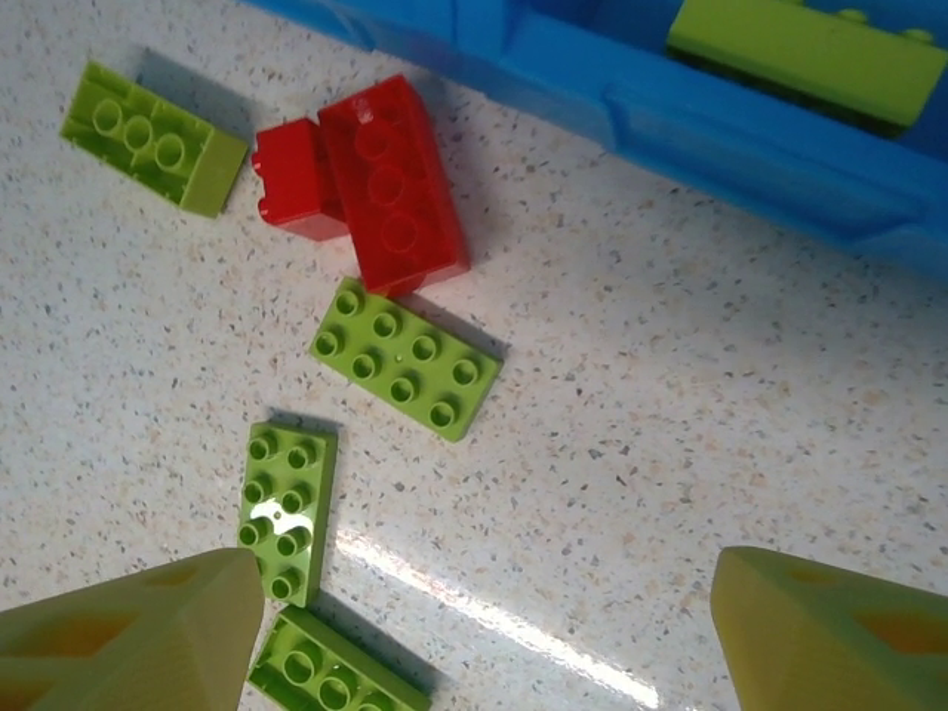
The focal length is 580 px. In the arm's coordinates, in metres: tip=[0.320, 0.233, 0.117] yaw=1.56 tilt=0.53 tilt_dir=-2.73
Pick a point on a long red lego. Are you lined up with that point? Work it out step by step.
Long red lego: at (393, 185)
Going straight down, the gripper lands at: (558, 469)
Error right in the picture ≈ -0.049 m
Error up in the picture ≈ 0.093 m
Picture right, in the arm's axes = (cos(yaw), sin(yaw)) = (cos(1.56), sin(1.56)) = (0.011, 1.000)
Picture up, in the arm's axes = (-sin(yaw), cos(yaw)) = (-1.000, 0.011)
Move = error right · picture right + error up · picture up = -0.049 · (0.011, 1.000) + 0.093 · (-1.000, 0.011) = (-0.094, -0.048) m
Target = tip + move = (0.320, 0.233) + (-0.094, -0.048) = (0.226, 0.185) m
Length of the move = √((-0.094)² + (-0.048)²) = 0.106 m
Lined up (within 0.02 m)? 0.106 ≥ 0.02, so no
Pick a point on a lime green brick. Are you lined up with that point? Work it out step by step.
Lime green brick: at (291, 462)
Going straight down, the gripper lands at: (558, 469)
Error right in the picture ≈ -0.095 m
Error up in the picture ≈ 0.002 m
Picture right, in the arm's axes = (cos(yaw), sin(yaw)) = (cos(1.56), sin(1.56)) = (0.011, 1.000)
Picture up, in the arm's axes = (-sin(yaw), cos(yaw)) = (-1.000, 0.011)
Move = error right · picture right + error up · picture up = -0.095 · (0.011, 1.000) + 0.002 · (-1.000, 0.011) = (-0.003, -0.095) m
Target = tip + move = (0.320, 0.233) + (-0.003, -0.095) = (0.317, 0.138) m
Length of the move = √((-0.003)² + (-0.095)²) = 0.095 m
Lined up (within 0.02 m)? 0.095 ≥ 0.02, so no
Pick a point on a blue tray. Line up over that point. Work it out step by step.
Blue tray: at (584, 65)
Going straight down, the gripper lands at: (558, 469)
Error right in the picture ≈ 0.014 m
Error up in the picture ≈ 0.106 m
Picture right, in the arm's axes = (cos(yaw), sin(yaw)) = (cos(1.56), sin(1.56)) = (0.011, 1.000)
Picture up, in the arm's axes = (-sin(yaw), cos(yaw)) = (-1.000, 0.011)
Move = error right · picture right + error up · picture up = 0.014 · (0.011, 1.000) + 0.106 · (-1.000, 0.011) = (-0.106, 0.015) m
Target = tip + move = (0.320, 0.233) + (-0.106, 0.015) = (0.214, 0.248) m
Length of the move = √((-0.106)² + 0.015²) = 0.107 m
Lined up already (within 0.02 m)? 0.107 ≥ 0.02, so no
